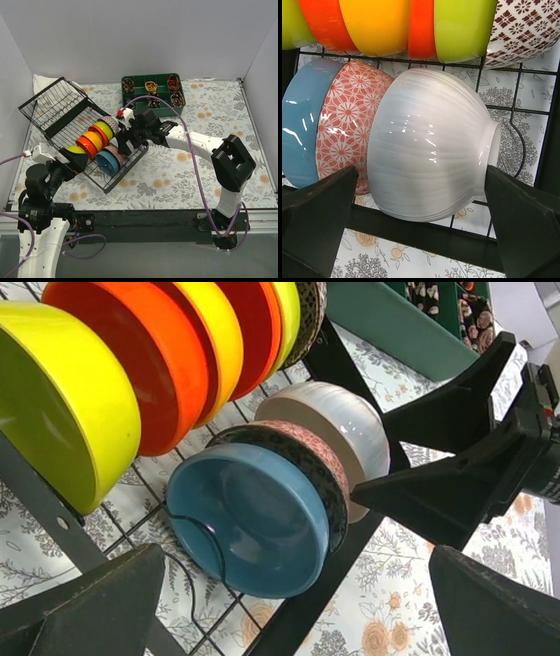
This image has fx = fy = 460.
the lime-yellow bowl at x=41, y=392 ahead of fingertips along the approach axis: 0.110 m
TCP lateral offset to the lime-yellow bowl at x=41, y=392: 0.133 m to the left
